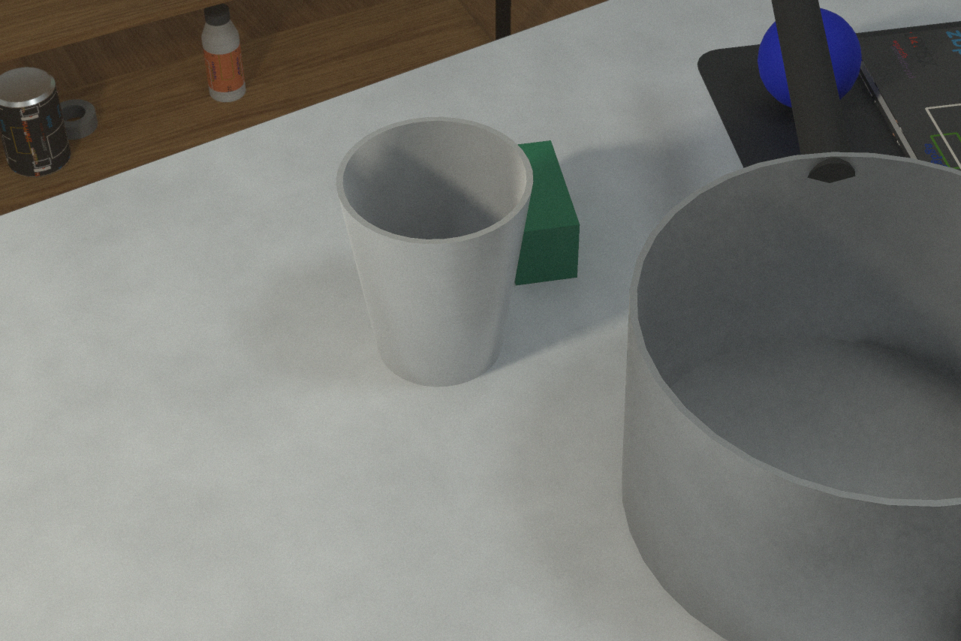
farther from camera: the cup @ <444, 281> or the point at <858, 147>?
the point at <858, 147>
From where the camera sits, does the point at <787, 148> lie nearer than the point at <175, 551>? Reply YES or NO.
NO
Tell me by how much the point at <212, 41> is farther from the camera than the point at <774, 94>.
107.5 centimeters
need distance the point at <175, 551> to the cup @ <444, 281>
16.6 centimeters
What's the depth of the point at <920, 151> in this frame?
90.6 centimeters
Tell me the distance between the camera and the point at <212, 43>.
200.9 centimeters
